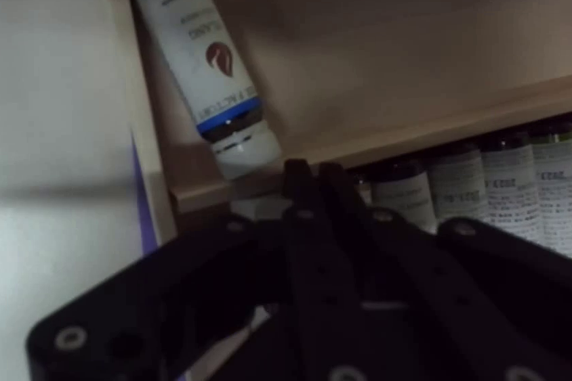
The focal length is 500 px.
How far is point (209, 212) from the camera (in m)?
0.17
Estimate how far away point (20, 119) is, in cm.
17.8
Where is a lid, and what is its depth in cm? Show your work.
Pixel: (246, 149)
Edges: (218, 164), (275, 136)
Span in the image = sqrt((275 - 218)^2 + (164 - 136)^2) = 64 px
Actual span ≈ 2.2 cm
Depth = focal length * actual span / span in the image = 500 * 2.2 / 64 = 17.2 cm
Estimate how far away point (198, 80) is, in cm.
16.3
